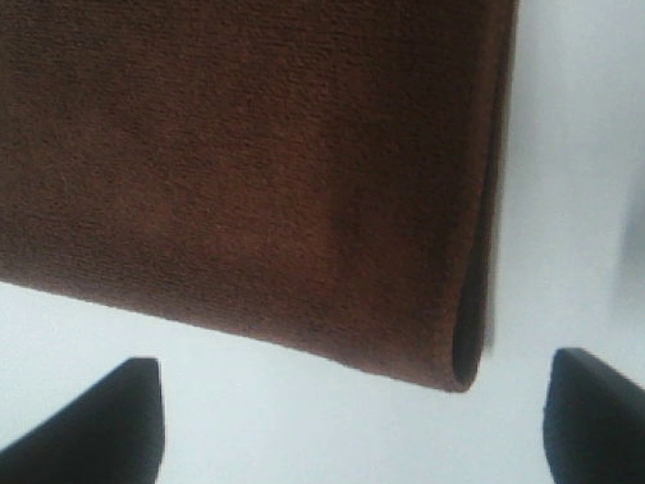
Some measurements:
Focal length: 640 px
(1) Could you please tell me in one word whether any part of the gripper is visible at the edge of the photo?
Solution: Yes
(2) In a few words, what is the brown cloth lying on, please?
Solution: A pale, plain surface.
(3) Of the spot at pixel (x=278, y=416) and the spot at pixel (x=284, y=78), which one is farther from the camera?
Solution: the spot at pixel (x=278, y=416)
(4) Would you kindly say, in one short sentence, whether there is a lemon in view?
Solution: No, there is no lemon in view.
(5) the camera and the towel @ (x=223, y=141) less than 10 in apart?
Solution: yep
